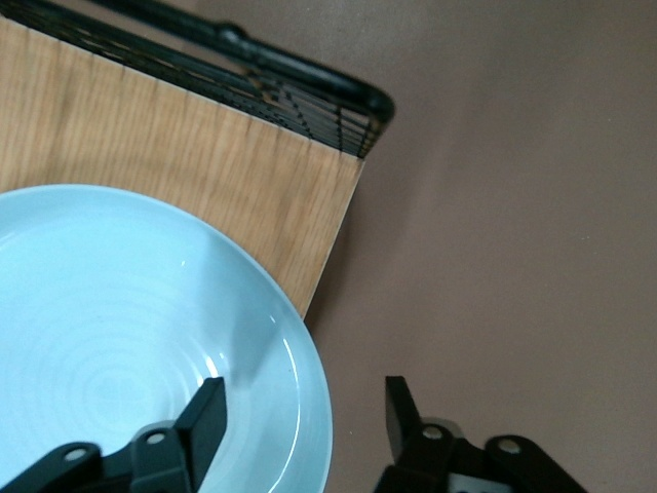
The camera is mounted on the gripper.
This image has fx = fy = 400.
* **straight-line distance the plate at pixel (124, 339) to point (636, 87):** 37.1 centimeters
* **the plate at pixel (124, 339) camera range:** 16.1 centimeters
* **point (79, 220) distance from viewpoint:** 14.8 centimeters
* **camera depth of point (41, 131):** 15.0 centimeters
